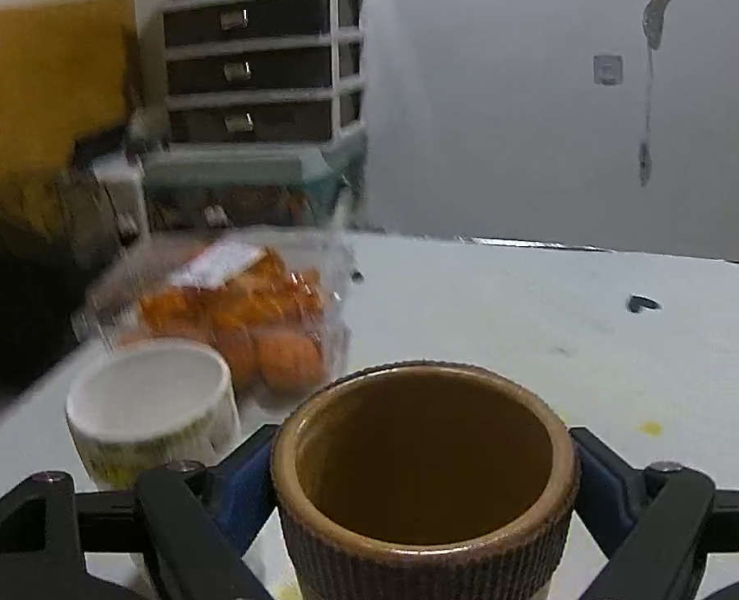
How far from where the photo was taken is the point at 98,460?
7.67 inches

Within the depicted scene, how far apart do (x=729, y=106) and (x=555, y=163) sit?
0.361 metres

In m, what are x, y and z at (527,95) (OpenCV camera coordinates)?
(0.291, -0.386, 1.086)

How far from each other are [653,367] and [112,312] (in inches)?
14.21

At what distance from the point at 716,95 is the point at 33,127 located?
1.276m

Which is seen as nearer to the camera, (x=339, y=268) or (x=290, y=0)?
(x=339, y=268)

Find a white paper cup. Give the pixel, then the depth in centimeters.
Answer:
(152, 422), 20.2 centimeters

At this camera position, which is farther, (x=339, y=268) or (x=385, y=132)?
(x=385, y=132)

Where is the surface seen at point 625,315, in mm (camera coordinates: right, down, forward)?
(198, 13, 450)

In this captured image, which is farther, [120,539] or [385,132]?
[385,132]

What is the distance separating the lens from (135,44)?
1.257m

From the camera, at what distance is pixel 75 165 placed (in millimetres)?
1097

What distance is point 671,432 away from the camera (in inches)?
12.72

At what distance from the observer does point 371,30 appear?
112.1 centimetres

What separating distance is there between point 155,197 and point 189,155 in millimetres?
99

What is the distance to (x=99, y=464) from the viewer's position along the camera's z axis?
7.69 inches

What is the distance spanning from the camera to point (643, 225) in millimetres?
1112

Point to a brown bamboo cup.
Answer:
(424, 504)

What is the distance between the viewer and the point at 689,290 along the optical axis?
0.480 metres
